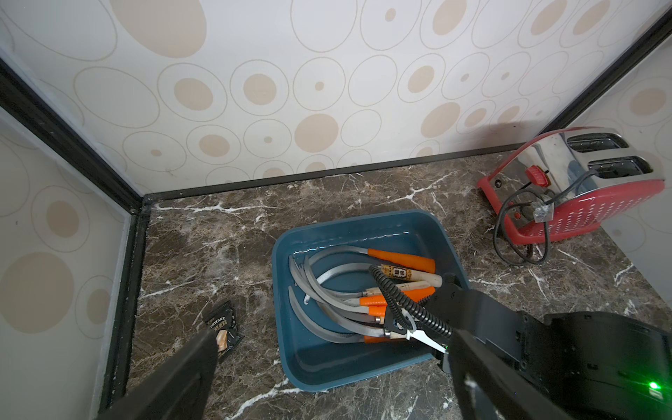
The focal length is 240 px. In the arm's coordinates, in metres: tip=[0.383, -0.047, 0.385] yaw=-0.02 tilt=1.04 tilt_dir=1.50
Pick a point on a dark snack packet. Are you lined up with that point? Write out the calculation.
Dark snack packet: at (222, 328)
Going straight down, the gripper lands at: (312, 362)
Gap right in the picture ≈ -0.156 m
Gap up in the picture ≈ 0.047 m
Picture right, in the arm's axes = (cos(yaw), sin(yaw)) = (cos(-0.02), sin(-0.02)) = (1.000, -0.020)
Picture up, in the arm's axes = (-sin(yaw), cos(yaw)) = (0.020, 1.000)
Move = gap right × picture right + gap up × picture up = -0.156 × (1.000, -0.020) + 0.047 × (0.020, 1.000) = (-0.155, 0.050) m
Target = tip + move = (0.383, -0.047) + (-0.155, 0.050) = (0.228, 0.003) m
Distance to move = √((-0.155)² + 0.050²) = 0.163 m
Lined up (within 0.02 m)? 0.163 ≥ 0.02, so no
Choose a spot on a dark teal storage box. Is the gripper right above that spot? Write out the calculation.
Dark teal storage box: at (328, 356)
Going straight down, the gripper lands at: (312, 362)
Gap right in the picture ≈ 0.027 m
Gap up in the picture ≈ 0.010 m
Picture right, in the arm's axes = (cos(yaw), sin(yaw)) = (cos(-0.02), sin(-0.02)) = (1.000, -0.020)
Picture up, in the arm's axes = (-sin(yaw), cos(yaw)) = (0.020, 1.000)
Move = gap right × picture right + gap up × picture up = 0.027 × (1.000, -0.020) + 0.010 × (0.020, 1.000) = (0.027, 0.009) m
Target = tip + move = (0.383, -0.047) + (0.027, 0.009) = (0.410, -0.038) m
Distance to move = √(0.027² + 0.009²) = 0.028 m
Lined up (within 0.02 m)? 0.028 ≥ 0.02, so no
